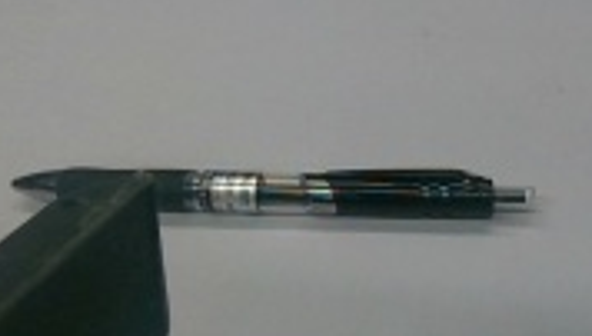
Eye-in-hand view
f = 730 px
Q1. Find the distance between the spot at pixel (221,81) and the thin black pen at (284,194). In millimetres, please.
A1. I'd say 64 mm.

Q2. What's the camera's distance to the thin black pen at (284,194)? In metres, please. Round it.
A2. Looks like 0.20 m.

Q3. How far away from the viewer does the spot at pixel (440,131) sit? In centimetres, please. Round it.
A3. Roughly 22 cm from the viewpoint.

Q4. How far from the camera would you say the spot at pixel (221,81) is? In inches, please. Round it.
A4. It's roughly 10 in from the lens.

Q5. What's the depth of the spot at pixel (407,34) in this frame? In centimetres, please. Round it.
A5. Somewhere near 25 cm.

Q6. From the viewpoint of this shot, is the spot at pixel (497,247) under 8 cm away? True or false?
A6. False.

